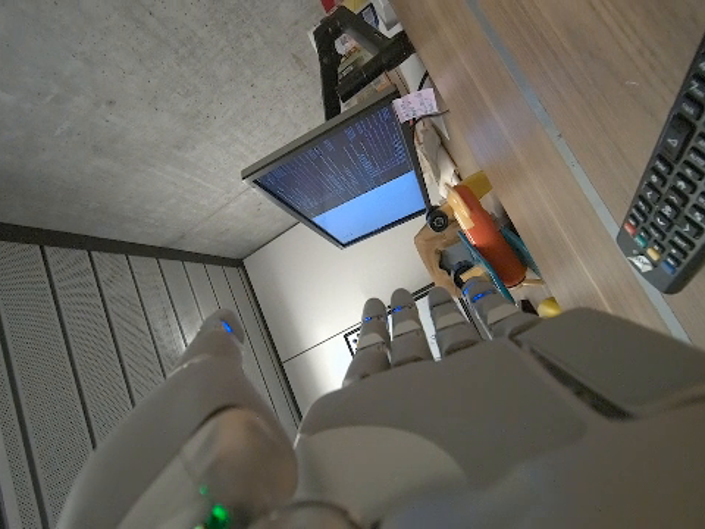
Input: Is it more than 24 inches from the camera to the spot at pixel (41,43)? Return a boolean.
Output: True
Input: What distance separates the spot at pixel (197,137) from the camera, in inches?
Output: 53.2 inches
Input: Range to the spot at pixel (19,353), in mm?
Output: 1087 millimeters
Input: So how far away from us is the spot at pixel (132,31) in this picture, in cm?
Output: 92.3 centimeters
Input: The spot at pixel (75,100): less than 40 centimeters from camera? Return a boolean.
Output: False
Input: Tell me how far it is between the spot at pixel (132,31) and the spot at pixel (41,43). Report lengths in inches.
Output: 8.8 inches
